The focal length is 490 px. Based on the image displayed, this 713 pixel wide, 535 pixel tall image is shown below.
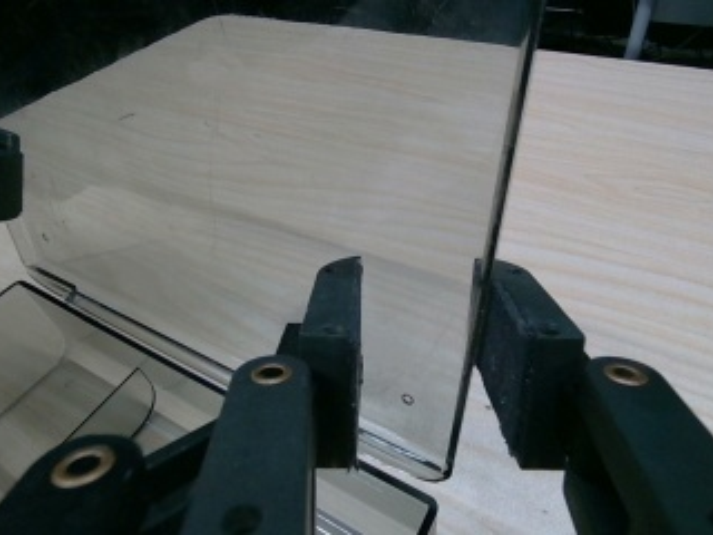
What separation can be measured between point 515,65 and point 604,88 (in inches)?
13.31

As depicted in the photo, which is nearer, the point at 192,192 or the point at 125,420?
the point at 192,192

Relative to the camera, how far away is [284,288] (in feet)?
0.403

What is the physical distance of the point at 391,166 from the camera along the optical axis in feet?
0.261

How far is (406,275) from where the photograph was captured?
0.089m

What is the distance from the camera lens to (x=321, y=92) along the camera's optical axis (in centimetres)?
7.9

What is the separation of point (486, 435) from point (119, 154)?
0.150 meters

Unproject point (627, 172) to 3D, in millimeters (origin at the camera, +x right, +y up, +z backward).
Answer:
(155, 54, -270)

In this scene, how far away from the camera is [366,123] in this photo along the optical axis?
0.256ft

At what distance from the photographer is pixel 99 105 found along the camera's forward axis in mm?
124

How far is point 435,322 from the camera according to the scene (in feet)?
0.302

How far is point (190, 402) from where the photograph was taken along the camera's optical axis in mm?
192

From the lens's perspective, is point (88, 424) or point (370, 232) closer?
point (370, 232)

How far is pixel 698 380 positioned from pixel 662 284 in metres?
0.050

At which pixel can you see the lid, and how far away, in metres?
(239, 168), 0.100 metres

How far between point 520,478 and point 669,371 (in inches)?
2.99

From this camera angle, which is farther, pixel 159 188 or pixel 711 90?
pixel 711 90

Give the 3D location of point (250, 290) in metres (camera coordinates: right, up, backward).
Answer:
(-0.030, -0.007, -0.138)
